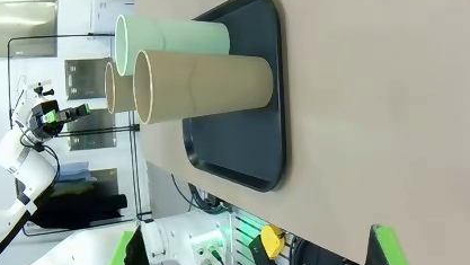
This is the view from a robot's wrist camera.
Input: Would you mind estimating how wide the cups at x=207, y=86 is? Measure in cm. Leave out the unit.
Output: 7.0
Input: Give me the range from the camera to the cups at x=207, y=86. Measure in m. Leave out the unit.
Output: 0.454
